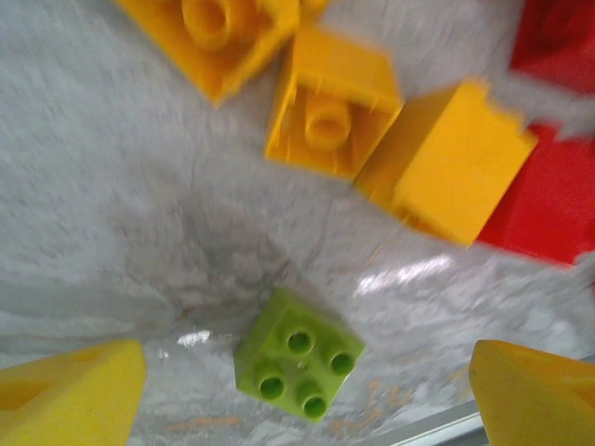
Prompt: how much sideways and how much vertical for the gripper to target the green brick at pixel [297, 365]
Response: Lining the jaws up with the green brick at pixel [297, 365] requires a translation of 0.003 m to the left and 0.020 m down.

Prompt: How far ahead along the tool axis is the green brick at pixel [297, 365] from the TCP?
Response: The gripper's remaining advance to be level with the green brick at pixel [297, 365] is 0.017 m.

